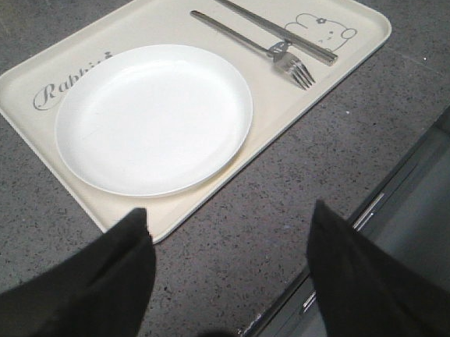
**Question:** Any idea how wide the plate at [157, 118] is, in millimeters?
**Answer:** 182 millimeters, roughly.

